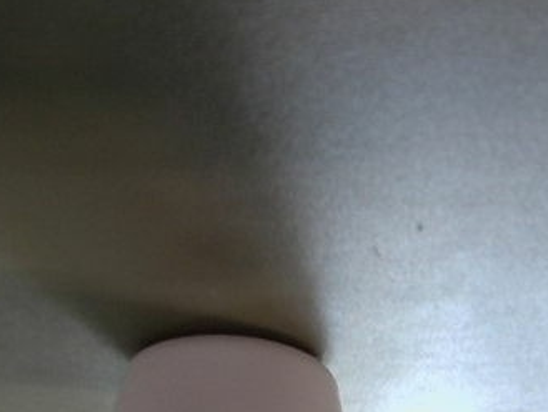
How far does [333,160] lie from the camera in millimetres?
127

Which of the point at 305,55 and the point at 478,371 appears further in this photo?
the point at 478,371

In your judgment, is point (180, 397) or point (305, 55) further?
point (180, 397)

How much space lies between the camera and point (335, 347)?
0.638 ft

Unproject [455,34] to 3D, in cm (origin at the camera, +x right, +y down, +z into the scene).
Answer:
(2.3, -2.2, 10.4)

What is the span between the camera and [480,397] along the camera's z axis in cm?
21.9

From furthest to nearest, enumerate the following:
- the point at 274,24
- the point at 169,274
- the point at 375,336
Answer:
the point at 375,336, the point at 169,274, the point at 274,24

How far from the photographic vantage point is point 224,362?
0.600 feet

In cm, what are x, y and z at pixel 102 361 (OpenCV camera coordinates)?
(-4.8, 4.3, 20.9)

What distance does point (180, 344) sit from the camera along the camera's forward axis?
18.9 cm

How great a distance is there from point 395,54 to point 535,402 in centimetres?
14.8

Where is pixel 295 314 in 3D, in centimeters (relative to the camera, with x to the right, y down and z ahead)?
(0.5, 2.5, 17.9)

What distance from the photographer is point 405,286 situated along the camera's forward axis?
6.47 inches

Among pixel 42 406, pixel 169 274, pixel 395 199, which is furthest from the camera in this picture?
pixel 42 406

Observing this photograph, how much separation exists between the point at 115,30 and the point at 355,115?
38 millimetres

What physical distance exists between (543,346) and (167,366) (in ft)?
0.292

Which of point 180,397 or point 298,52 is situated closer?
point 298,52

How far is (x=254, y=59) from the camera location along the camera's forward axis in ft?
0.354

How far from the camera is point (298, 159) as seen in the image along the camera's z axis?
0.127 m

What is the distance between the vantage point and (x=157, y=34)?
104 mm

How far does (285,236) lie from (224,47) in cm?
5.1

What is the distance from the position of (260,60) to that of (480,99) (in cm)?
3.2

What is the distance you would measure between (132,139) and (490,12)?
2.22 inches
